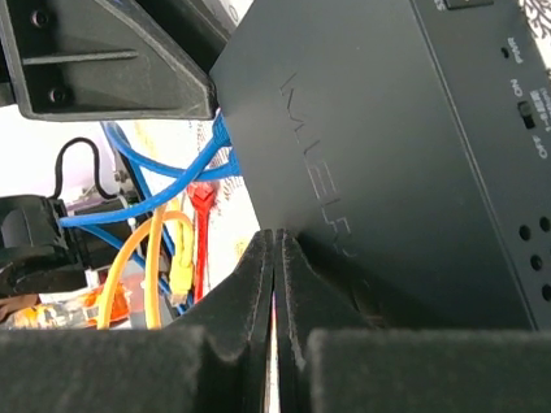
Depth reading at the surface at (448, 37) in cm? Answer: The scene depth at the surface at (448, 37) is 8.2 cm.
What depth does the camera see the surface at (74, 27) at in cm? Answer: The image puts the surface at (74, 27) at a depth of 18.3 cm.
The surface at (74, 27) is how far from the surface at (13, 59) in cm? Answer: The surface at (13, 59) and the surface at (74, 27) sit about 2.8 cm from each other.
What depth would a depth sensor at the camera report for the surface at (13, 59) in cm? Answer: The distance between the lens and the surface at (13, 59) is 18.9 cm.
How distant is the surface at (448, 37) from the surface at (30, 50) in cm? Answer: The real-world distance between the surface at (30, 50) and the surface at (448, 37) is approximately 16.2 cm.
